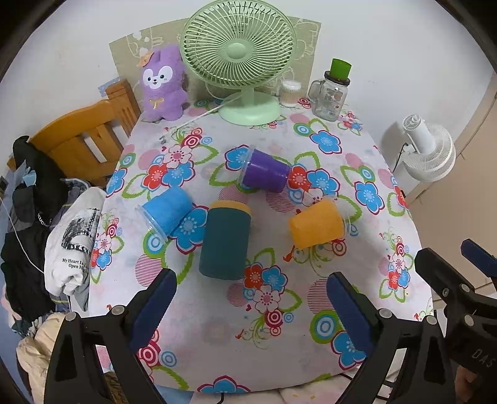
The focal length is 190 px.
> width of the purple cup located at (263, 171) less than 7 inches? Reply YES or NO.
YES
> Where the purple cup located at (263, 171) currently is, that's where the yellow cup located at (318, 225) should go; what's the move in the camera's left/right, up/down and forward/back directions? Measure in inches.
3.1 to the left, 3.4 up and 1.7 forward
